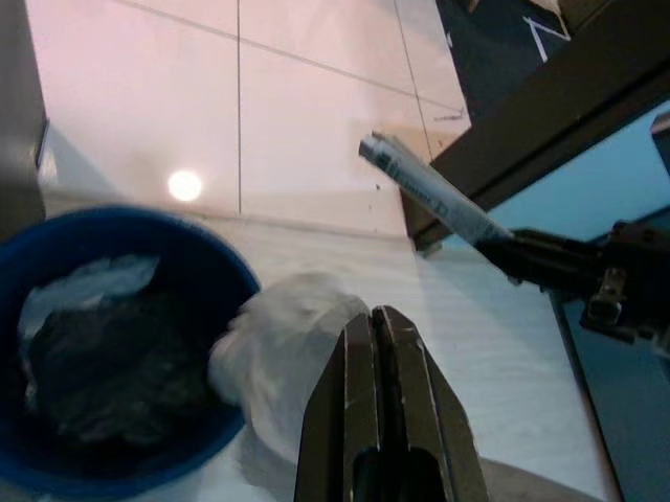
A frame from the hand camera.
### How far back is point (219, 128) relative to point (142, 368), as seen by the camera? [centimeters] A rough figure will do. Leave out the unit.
39

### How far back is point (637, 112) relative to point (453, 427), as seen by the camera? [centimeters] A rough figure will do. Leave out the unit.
61

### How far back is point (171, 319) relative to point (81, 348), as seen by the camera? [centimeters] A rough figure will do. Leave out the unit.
12

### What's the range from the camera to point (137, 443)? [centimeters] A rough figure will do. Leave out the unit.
54

